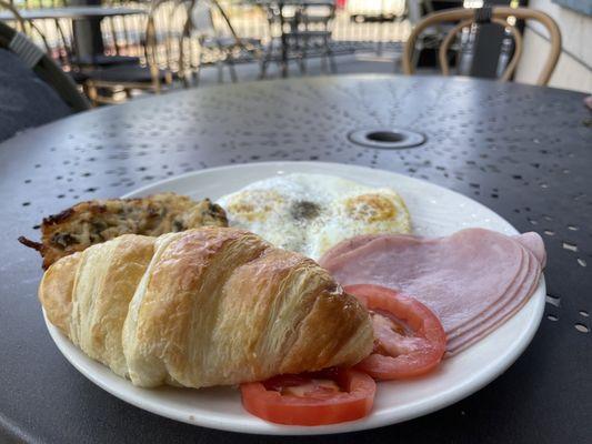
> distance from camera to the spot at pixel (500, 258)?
Its depth is about 44.4 centimeters.
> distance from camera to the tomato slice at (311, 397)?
Its depth is about 34.3 centimeters.
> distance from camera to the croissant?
Its depth is about 36.7 centimeters.
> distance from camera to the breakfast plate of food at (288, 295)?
Its depth is about 37.1 centimeters.
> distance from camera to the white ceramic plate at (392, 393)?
Its depth is about 35.9 centimeters.
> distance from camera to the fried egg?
Its depth is about 55.5 centimeters.
